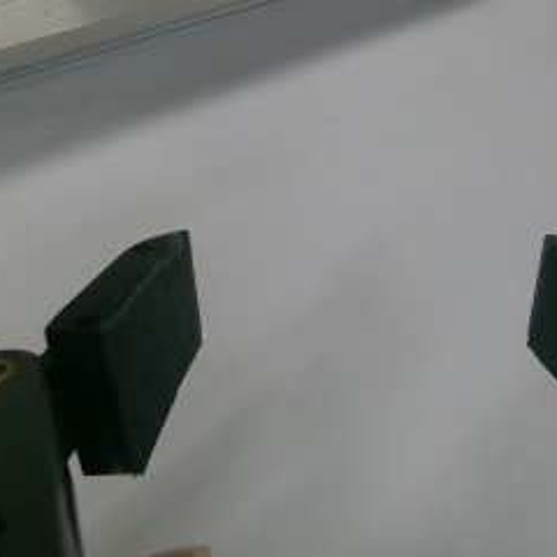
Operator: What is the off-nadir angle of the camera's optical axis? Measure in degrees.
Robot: 32 deg.
